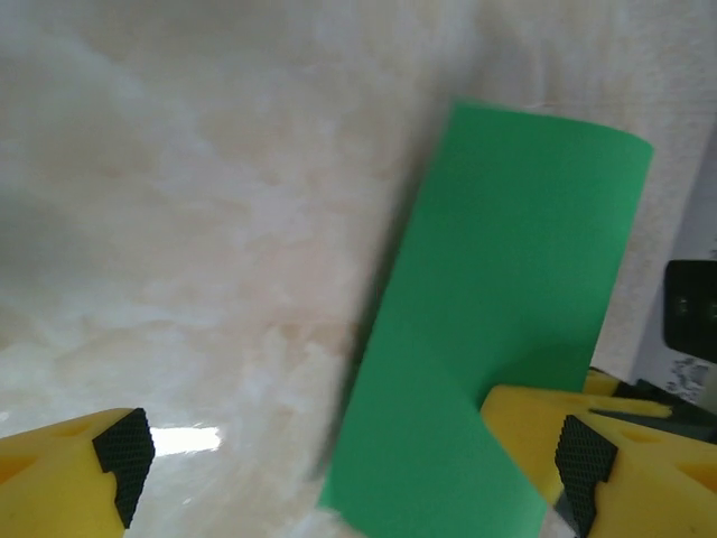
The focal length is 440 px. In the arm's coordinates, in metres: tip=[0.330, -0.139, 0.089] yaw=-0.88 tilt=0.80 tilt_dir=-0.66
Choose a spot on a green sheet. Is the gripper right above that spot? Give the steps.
Green sheet: at (496, 297)
Spot straight below the gripper: (191, 327)
Error right in the image ≈ 0.101 m
Error up in the image ≈ 0.000 m
Image right, in the arm's axes = (cos(yaw), sin(yaw)) = (cos(-0.88), sin(-0.88)) = (0.637, -0.771)
Image up, in the arm's axes = (-sin(yaw), cos(yaw)) = (0.771, 0.637)
Move = error right × image right + error up × image up = 0.101 × (0.637, -0.771) + 0.000 × (0.771, 0.637) = (0.064, -0.078) m
New position = tip + move = (0.330, -0.139) + (0.064, -0.078) = (0.394, -0.217) m
Length of the move = √(0.064² + (-0.078)²) = 0.101 m
Lined up (within 0.02 m)? 0.101 ≥ 0.02, so no
